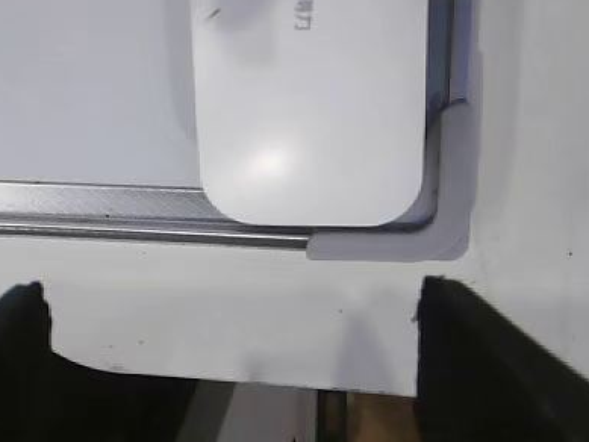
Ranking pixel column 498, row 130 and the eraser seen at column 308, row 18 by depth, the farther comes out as pixel column 498, row 130.
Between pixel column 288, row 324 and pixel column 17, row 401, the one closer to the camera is pixel column 17, row 401.
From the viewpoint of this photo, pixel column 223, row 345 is 26.7cm away.
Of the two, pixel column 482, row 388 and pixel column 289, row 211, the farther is pixel column 289, row 211.
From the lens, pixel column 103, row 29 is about 23.7cm away.
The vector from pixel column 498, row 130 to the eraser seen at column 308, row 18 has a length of 8.0cm.
